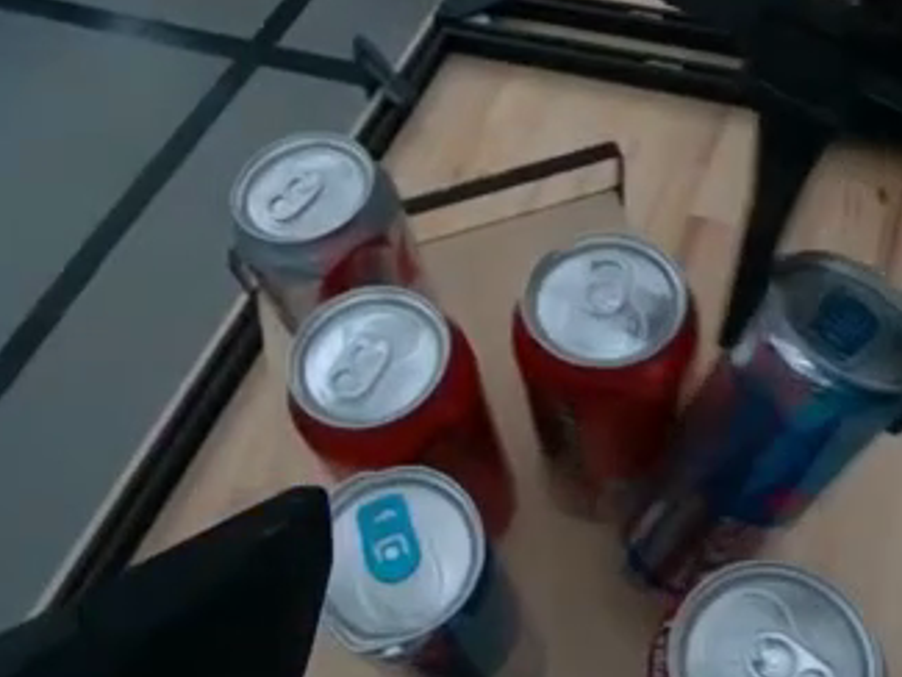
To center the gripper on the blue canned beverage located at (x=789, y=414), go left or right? right
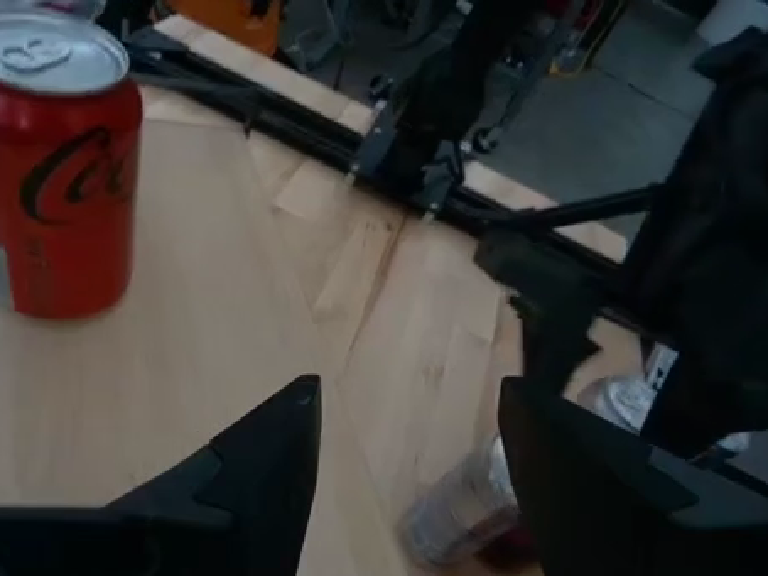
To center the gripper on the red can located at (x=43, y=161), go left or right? left
